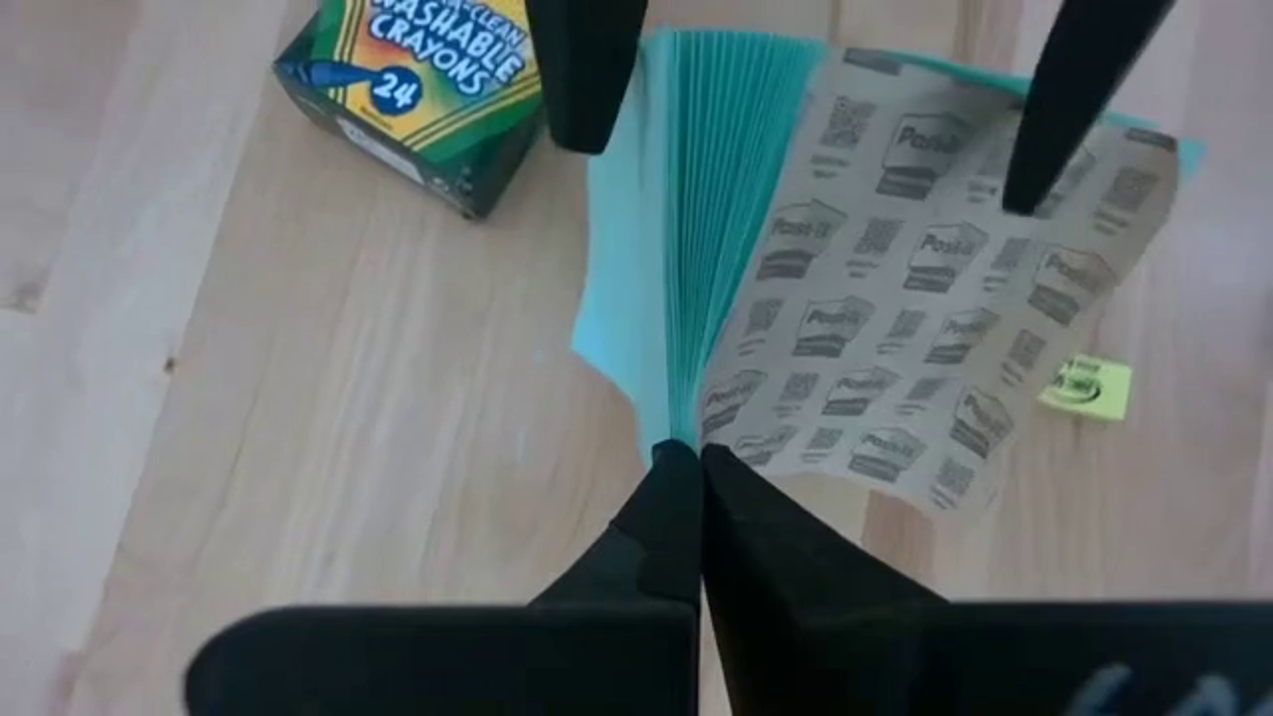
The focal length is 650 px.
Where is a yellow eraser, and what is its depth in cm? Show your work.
Position in the image: (1089, 390)
Opposite edges: (1080, 414), (1093, 356)
Size in the image = √((1093 - 1080)² + (414 - 356)²) = 59 px
Real size ≈ 2.2 cm
Depth = focal length × real size / size in the image = 650 × 2.2 / 59 = 24.2 cm
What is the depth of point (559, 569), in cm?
20.9
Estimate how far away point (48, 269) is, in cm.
20.6
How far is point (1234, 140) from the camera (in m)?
0.243
